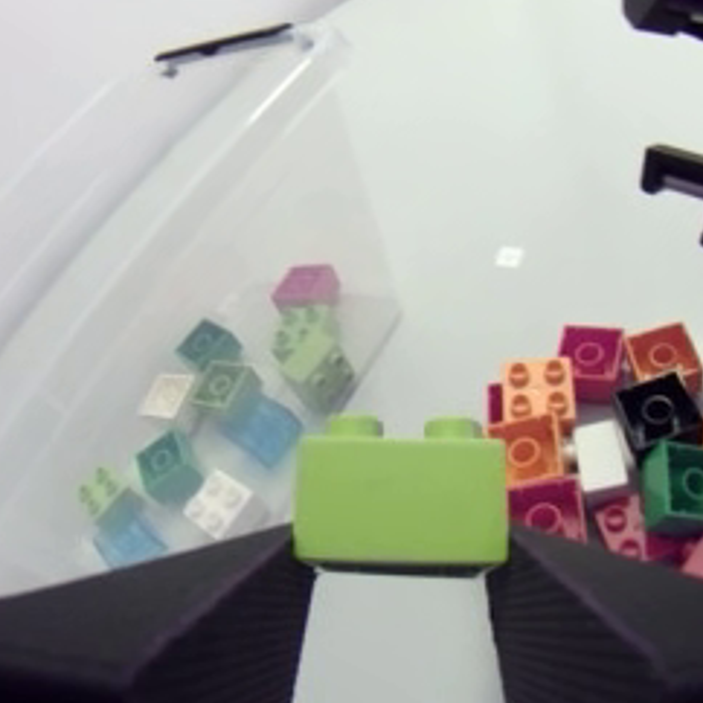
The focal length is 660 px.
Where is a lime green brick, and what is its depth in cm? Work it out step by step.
Location: (402, 495)
Endpoints: (295, 493), (507, 499)
Span in the image = sqrt((507 - 295)^2 + (499 - 493)^2) = 212 px
Real span ≈ 3.0 cm
Distance from the camera = focal length * real span / span in the image = 660 * 3.0 / 212 = 9.3 cm
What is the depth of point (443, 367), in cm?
36.6
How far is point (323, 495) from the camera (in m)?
0.091
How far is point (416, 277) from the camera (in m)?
0.417
